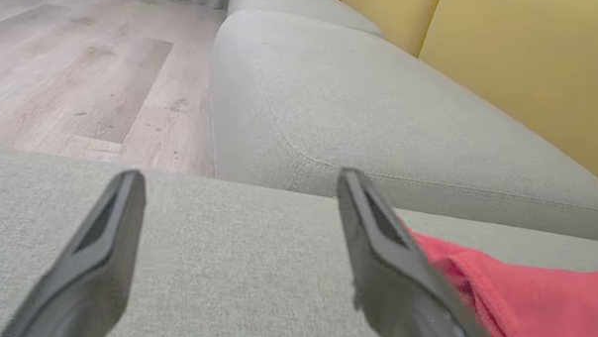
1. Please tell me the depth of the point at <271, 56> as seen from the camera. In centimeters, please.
97.7 centimeters.
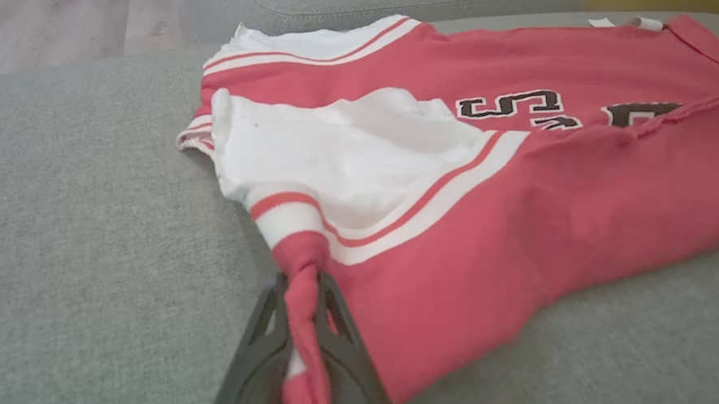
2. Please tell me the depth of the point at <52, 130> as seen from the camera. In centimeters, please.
20.2 centimeters.
